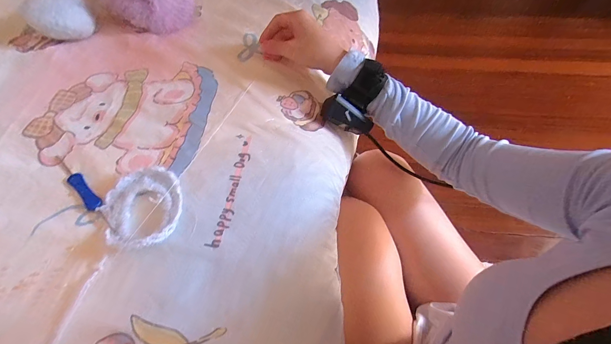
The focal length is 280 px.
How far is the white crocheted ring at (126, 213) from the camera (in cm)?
28.9
